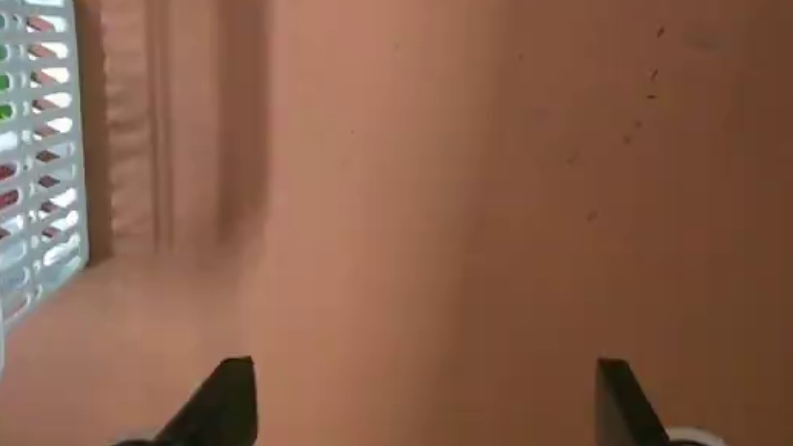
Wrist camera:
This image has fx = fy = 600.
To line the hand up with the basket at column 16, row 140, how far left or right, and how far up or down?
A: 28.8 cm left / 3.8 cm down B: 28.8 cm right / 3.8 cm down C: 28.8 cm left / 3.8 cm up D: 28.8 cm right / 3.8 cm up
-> C
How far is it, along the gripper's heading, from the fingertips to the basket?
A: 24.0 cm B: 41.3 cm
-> A
